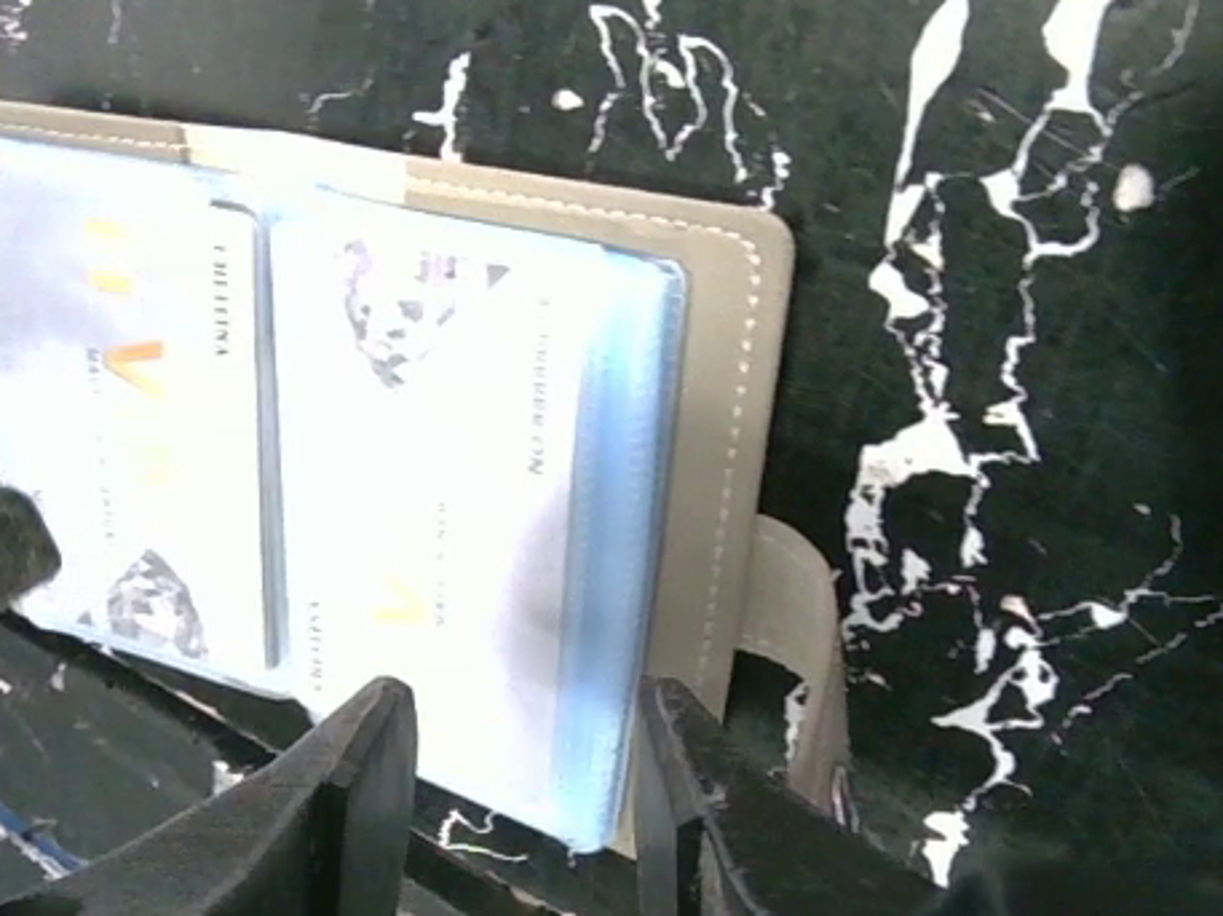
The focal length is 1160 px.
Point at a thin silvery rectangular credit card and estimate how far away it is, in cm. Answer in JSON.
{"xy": [113, 258], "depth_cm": 18.9}
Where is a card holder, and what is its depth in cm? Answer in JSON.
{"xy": [453, 448], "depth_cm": 17.2}
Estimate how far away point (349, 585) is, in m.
0.192
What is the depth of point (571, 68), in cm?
15.5
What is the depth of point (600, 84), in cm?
15.3
